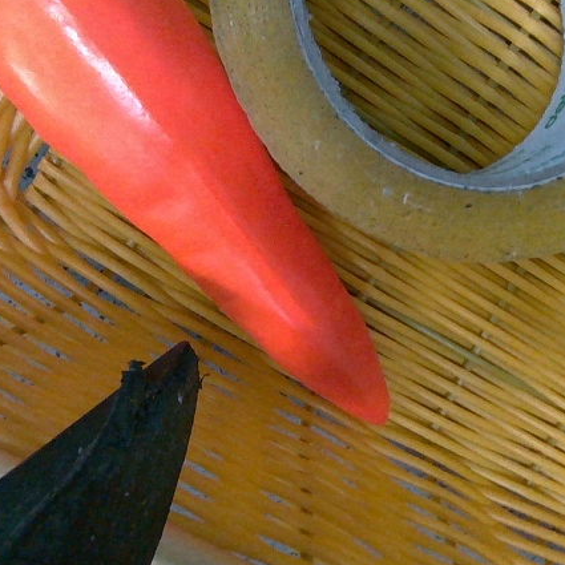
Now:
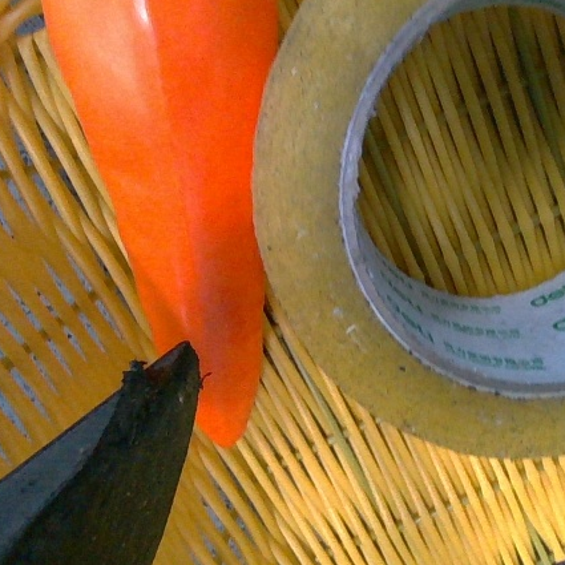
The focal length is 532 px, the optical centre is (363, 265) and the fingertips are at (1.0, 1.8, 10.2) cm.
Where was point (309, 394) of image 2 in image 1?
[423, 336]
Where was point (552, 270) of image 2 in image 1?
[545, 96]
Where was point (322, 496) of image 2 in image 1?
[493, 420]
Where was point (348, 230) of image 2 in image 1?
[351, 119]
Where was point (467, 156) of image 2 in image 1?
[413, 54]
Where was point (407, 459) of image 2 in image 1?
[539, 336]
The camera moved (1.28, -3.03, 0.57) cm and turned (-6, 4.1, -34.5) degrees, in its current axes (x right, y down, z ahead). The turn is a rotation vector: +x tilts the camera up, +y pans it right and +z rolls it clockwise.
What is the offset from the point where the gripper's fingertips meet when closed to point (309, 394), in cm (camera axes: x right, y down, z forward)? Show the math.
Match in image 1: (423, 336)
Lens distortion: small
With the camera's turn undone = (423, 336) rotated by (6, -4.1, 34.5) degrees = (353, 293)
Parallax in y = 293 - 394 = -101 px
Pixels from centre = 293 - 265 = 28 px
Depth = (focal length * move down - pixels from centre * move ahead) / parallax = (532 * (-3.03) - 28 * 0.57) / (-101) = (-1611.96 - 15.96) / (-101) = -1627.92 / (-101) = 16.1 cm
Right of the camera = (x - centre x) * depth / focal length = (309 - 363) * 16.1 / 532 = -1.6 cm
Down from the camera = (y - centre y) * depth / focal length = (394 - 265) * 16.1 / 532 = 3.9 cm
Offset = (right, down, depth) - fingertips = (-1.6, 3.9, 16.1) - (1.0, 1.8, 10.2) = (-2.6, 2.1, 5.9) cm
Between the fingers? no
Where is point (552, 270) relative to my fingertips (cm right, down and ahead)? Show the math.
Match in image 1: (545, 96)
Lens distortion: small
With the camera's turn undone = (545, 96) rotated by (6, -4.1, 34.5) degrees = (589, 165)
Parallax in y = 165 - 270 = -105 px
Pixels from centre = 165 - 265 = -100 px
Depth = (focal length * move down - pixels from centre * move ahead) / parallax = (532 * (-3.03) - (-100) * 0.57) / (-105) = (-1611.96 - (-57)) / (-105) = -1554.96 / (-105) = 14.8 cm
Right of the camera = (x - centre x) * depth / focal length = (552 - 363) * 14.8 / 532 = 5.3 cm
Down from the camera = (y - centre y) * depth / focal length = (270 - 265) * 14.8 / 532 = 0.1 cm
Offset = (right, down, depth) - fingertips = (5.3, 0.1, 14.8) - (1.0, 1.8, 10.2) = (4.3, -1.7, 4.6) cm
Between the fingers? no
